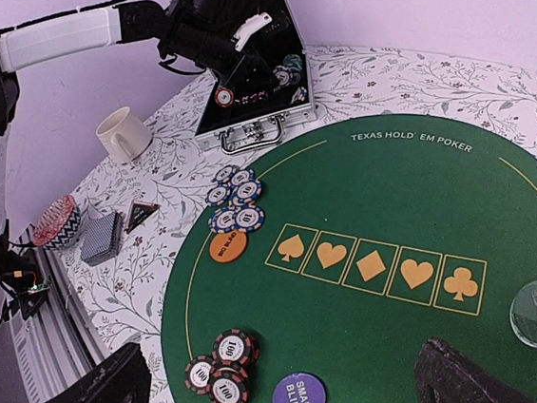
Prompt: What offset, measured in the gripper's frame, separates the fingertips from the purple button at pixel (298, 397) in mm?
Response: right: 17 mm / down: 167 mm / forward: 80 mm

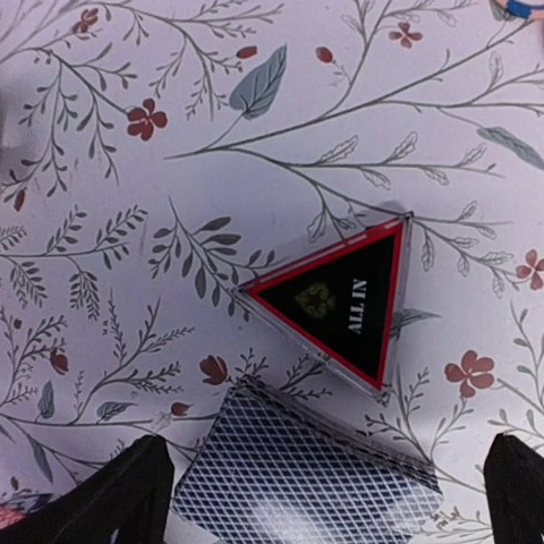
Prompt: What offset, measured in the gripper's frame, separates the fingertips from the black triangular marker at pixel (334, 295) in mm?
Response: right: 2 mm / up: 21 mm / forward: 54 mm

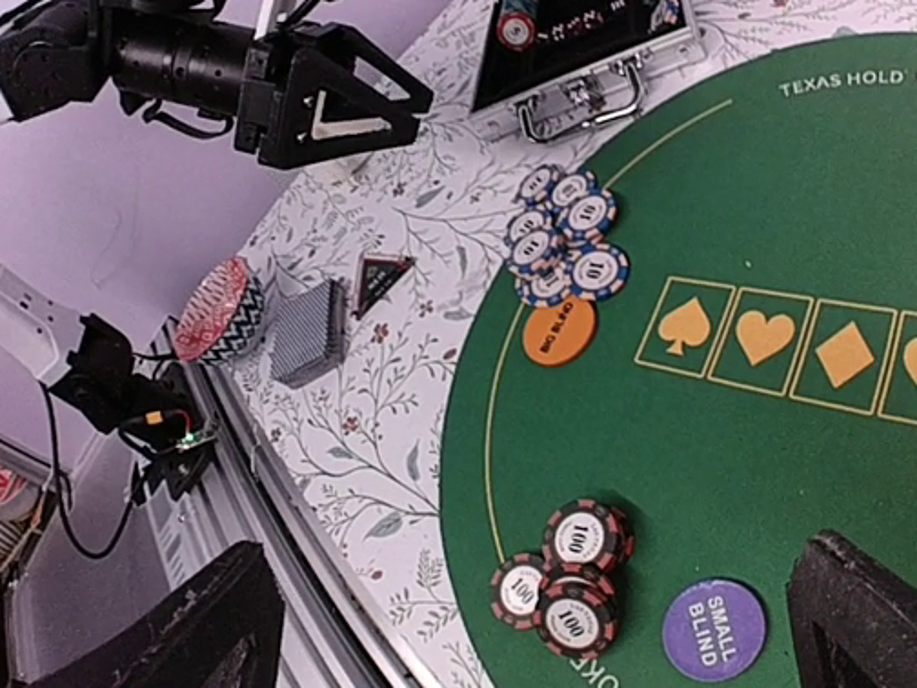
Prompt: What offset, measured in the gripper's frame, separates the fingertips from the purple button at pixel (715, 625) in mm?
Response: right: 81 mm / down: 152 mm / forward: 77 mm

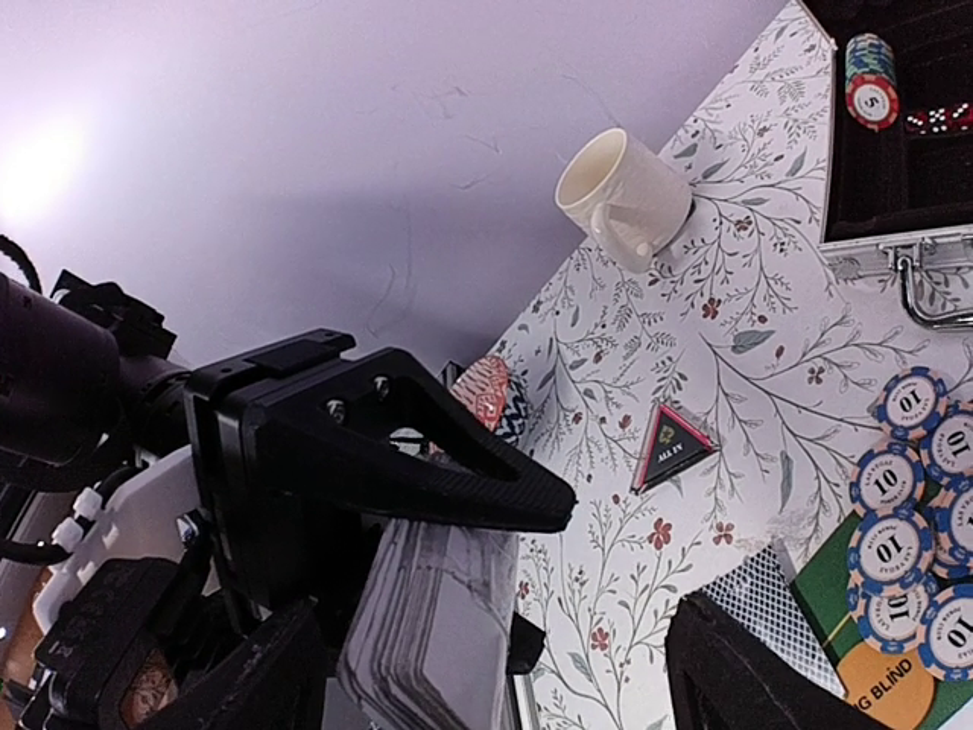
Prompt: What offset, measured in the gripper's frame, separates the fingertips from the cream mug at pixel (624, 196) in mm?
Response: right: 109 mm / up: 40 mm / forward: 349 mm

